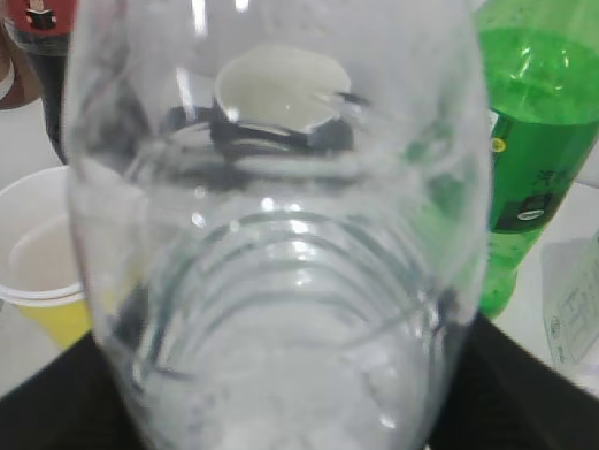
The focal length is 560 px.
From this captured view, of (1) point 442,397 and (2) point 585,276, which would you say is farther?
(2) point 585,276

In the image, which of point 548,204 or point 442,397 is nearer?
point 442,397

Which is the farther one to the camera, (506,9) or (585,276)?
(585,276)

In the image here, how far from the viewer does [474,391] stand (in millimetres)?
88

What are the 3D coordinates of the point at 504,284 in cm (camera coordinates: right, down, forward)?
(9.9, 2.9, 27.5)

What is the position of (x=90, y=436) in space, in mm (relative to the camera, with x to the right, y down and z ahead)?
(-29, 29, 79)

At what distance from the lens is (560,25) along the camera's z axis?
21.2 centimetres

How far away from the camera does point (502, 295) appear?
28.2cm

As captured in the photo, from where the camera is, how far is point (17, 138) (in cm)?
38.8

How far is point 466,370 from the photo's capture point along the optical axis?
9.1cm

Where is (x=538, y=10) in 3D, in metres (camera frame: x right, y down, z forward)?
(0.091, -0.082, 0.214)

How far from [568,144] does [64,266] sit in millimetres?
208

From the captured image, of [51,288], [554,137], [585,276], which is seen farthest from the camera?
[585,276]

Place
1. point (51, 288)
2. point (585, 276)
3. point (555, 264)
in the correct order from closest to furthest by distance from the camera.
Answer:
point (51, 288), point (585, 276), point (555, 264)

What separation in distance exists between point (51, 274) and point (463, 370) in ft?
0.651

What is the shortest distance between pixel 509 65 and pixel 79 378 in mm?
184

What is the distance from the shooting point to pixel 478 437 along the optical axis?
8.7 centimetres

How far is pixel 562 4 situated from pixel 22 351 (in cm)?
28.4

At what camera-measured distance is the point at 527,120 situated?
0.201 meters

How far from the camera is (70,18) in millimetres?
281

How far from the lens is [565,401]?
0.076 metres

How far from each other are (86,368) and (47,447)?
0.019 metres

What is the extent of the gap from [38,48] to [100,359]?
249 millimetres
